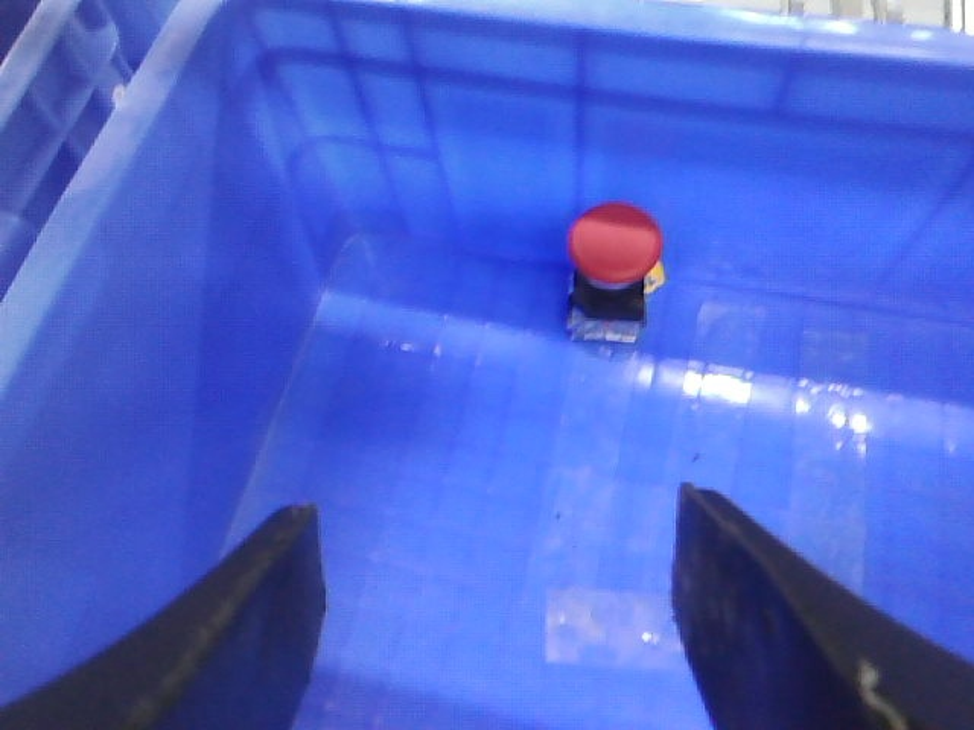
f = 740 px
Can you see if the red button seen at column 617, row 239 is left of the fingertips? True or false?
false

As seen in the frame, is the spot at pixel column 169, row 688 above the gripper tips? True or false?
false

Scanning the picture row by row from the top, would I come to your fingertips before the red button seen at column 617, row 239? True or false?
false

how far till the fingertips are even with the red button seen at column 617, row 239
~198 millimeters

